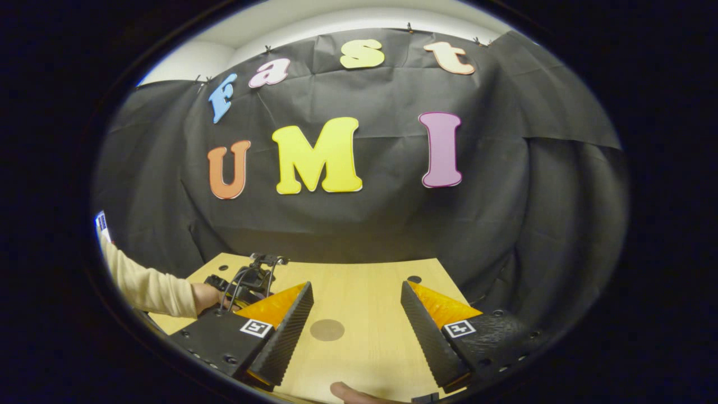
The point at (x=385, y=164) is how far from the point at (x=374, y=130) in centimetres?
Answer: 15.2 cm
I need to know if the point at (x=422, y=91) is closer than 120 cm to the camera.
Answer: Yes
does the point at (x=408, y=260) sit closer to the lens than the point at (x=374, y=130) does
Answer: No
depth of the point at (x=471, y=152)
(Unit: centimetres)
Answer: 56.7 cm
Where along the depth axis is the point at (x=303, y=176), counting from the camera in centimetres?
Answer: 67.3 cm
Could you estimate how far the point at (x=385, y=164) is from the camera in centimetres?
Answer: 62.3 cm
